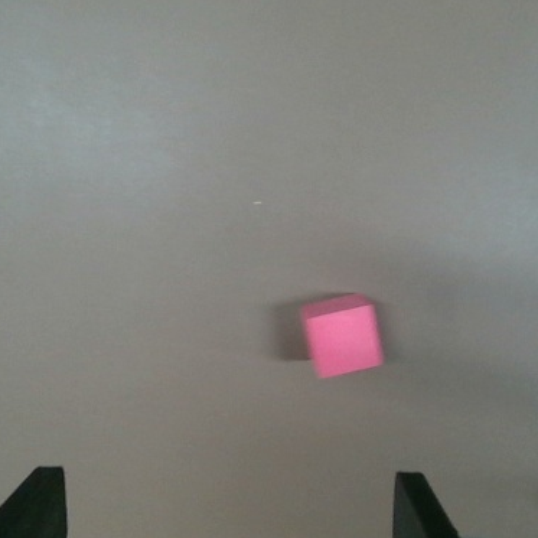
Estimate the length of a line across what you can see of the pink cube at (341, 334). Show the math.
True span ≈ 6.5 cm
Opposite edges: (307, 342), (376, 328)
Span in the image = √((376 − 307)² + (342 − 328)²) = 70 px
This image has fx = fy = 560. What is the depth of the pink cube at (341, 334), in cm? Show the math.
Distance = focal length × true span ÷ span in the image = 560 × 6.5 ÷ 70 = 52.0 cm
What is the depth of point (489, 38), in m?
0.53
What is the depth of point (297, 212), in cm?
55.6
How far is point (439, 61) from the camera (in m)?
0.54
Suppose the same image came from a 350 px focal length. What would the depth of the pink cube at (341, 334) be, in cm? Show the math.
Distance = focal length × true span ÷ span in the image = 350 × 6.5 ÷ 70 = 32.5 cm
